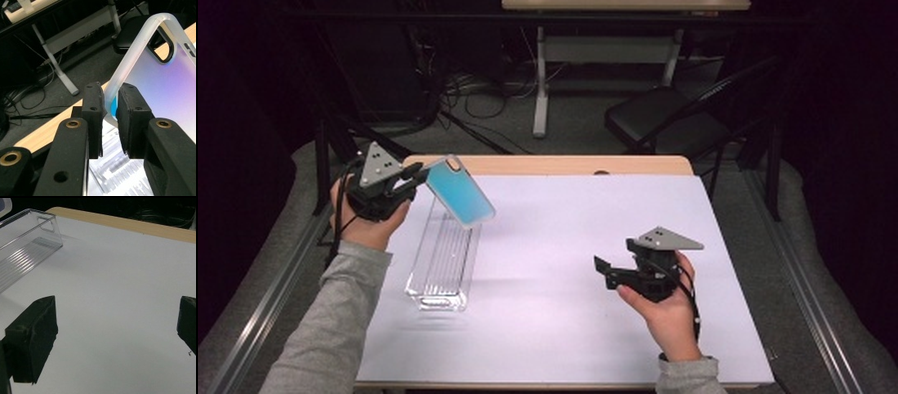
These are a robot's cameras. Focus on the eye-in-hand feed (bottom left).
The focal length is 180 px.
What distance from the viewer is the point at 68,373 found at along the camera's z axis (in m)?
0.219

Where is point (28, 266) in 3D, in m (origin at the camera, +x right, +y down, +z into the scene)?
(-0.148, -0.064, 0.383)

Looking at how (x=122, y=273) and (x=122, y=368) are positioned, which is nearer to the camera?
(x=122, y=368)

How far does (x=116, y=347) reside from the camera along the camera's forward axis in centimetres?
23.5

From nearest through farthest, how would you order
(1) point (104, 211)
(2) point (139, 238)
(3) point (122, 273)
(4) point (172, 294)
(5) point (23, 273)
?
(4) point (172, 294), (3) point (122, 273), (5) point (23, 273), (2) point (139, 238), (1) point (104, 211)

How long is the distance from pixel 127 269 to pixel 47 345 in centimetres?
27.8

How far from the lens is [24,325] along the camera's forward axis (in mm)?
68

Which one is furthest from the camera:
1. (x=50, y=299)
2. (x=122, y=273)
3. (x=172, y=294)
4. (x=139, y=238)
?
(x=139, y=238)

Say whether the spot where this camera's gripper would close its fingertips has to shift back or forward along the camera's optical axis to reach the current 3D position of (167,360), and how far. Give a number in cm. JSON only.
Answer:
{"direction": "forward", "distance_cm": 10.2}

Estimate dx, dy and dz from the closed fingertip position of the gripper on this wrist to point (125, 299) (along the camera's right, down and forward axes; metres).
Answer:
(0.034, -0.002, 0.177)

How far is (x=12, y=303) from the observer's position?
31.2 centimetres

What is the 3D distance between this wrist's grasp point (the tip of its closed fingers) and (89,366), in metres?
0.137

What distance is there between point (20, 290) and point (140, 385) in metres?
0.260

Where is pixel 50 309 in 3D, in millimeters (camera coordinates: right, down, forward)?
(-23, 7, 87)

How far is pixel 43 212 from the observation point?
0.406m

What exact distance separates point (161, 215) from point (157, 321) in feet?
5.996

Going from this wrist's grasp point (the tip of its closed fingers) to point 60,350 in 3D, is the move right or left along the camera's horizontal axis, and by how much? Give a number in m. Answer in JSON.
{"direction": "left", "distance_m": 0.061}

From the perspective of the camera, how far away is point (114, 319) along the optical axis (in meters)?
0.266

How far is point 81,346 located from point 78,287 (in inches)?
4.60

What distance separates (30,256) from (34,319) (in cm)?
37.4

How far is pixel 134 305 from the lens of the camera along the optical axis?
0.279 metres

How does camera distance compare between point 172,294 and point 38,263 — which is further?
point 38,263

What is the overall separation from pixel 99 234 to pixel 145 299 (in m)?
0.235

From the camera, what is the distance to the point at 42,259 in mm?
394

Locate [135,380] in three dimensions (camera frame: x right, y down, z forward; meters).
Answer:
(0.043, 0.098, 0.204)

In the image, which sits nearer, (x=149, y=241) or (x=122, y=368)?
(x=122, y=368)

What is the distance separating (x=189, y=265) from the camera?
1.064 ft
